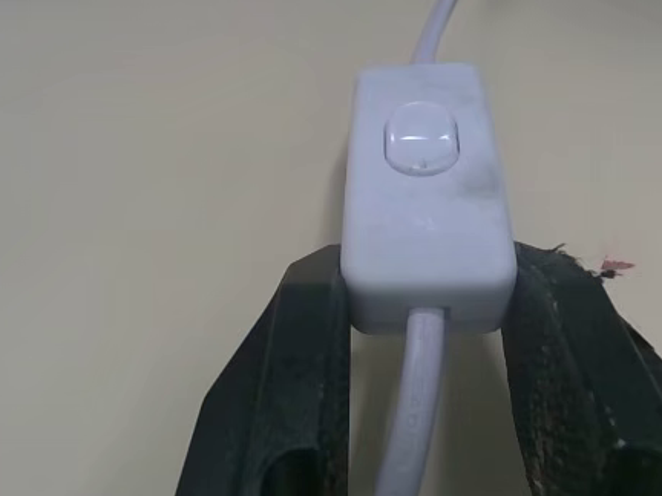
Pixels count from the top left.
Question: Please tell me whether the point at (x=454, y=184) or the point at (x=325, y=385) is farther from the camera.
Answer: point at (x=454, y=184)

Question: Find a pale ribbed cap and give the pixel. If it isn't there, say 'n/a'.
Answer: n/a

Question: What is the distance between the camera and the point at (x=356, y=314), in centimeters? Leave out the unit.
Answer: 8.5

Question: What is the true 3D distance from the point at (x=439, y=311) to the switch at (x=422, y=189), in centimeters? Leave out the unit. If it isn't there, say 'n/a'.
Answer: 1.9

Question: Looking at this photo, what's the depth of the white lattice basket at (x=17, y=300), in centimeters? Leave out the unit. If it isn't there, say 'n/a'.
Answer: n/a

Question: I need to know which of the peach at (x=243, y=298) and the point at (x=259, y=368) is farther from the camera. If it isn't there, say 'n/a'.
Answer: n/a

